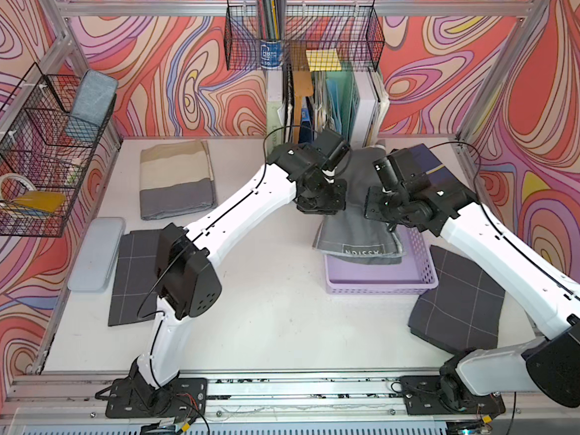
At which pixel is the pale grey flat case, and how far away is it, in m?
(101, 240), 0.957 m
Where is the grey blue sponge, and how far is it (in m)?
(97, 91), 0.825 m
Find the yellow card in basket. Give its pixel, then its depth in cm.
(43, 201), 68.3 cm
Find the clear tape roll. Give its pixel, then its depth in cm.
(31, 185), 74.7 cm
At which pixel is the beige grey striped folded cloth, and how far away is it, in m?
(176, 179), 1.109 m
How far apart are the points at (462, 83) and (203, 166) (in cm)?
83.6
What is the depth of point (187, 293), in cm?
50.4
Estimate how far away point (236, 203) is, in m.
0.537
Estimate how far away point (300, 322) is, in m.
0.849
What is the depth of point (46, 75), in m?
0.828
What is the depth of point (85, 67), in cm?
102.2
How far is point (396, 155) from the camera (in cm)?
59.9
